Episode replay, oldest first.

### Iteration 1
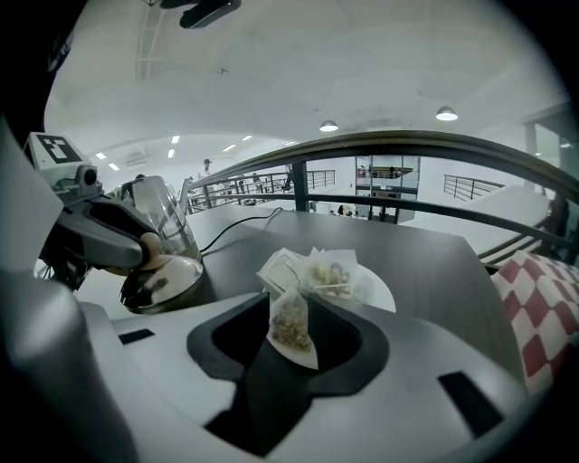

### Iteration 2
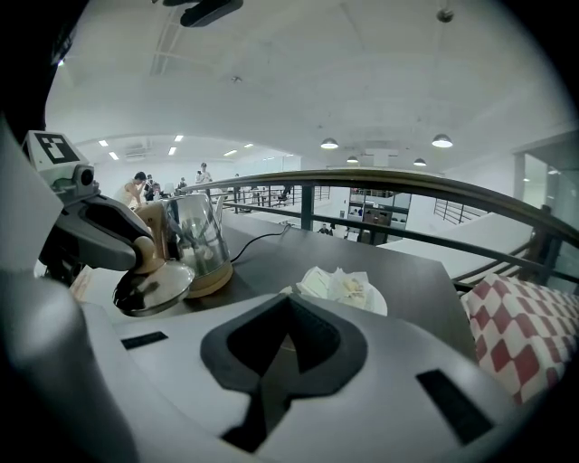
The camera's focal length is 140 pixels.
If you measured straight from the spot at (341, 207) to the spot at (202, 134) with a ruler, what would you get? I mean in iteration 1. 21.9 feet.
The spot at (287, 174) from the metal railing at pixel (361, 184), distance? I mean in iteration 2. 1.3 feet.
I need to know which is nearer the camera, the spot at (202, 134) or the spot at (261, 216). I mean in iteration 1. The spot at (261, 216).
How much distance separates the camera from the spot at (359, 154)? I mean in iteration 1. 1.3 feet.
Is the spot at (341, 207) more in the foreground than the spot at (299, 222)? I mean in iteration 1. No.
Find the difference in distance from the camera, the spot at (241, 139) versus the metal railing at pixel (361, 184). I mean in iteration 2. 9.1 feet.
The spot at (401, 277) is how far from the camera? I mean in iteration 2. 0.9 feet.
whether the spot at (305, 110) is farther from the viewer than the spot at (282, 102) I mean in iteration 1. Yes.
